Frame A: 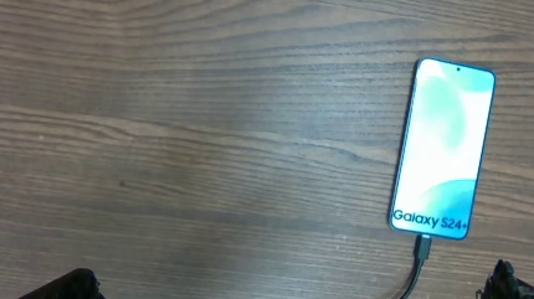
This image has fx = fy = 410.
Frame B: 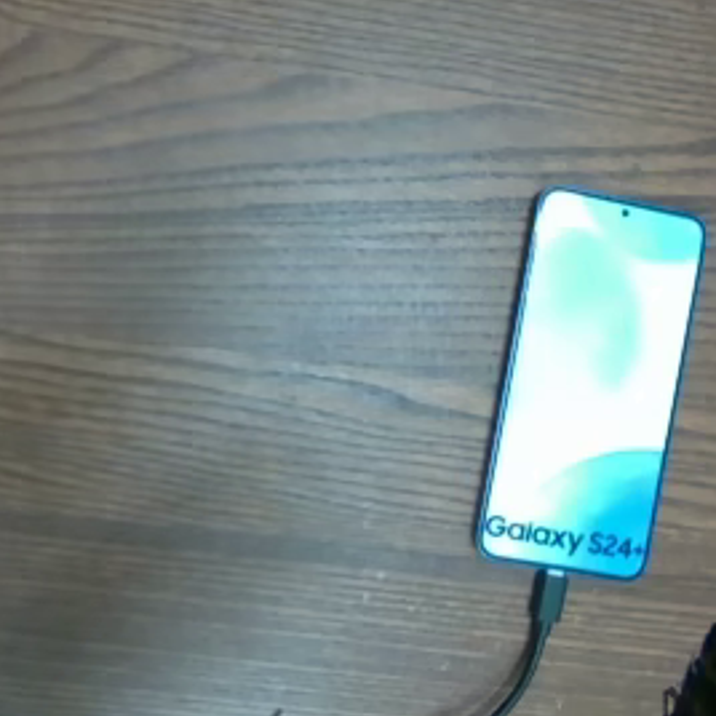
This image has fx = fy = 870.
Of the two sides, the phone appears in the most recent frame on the right.
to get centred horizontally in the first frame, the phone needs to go left.
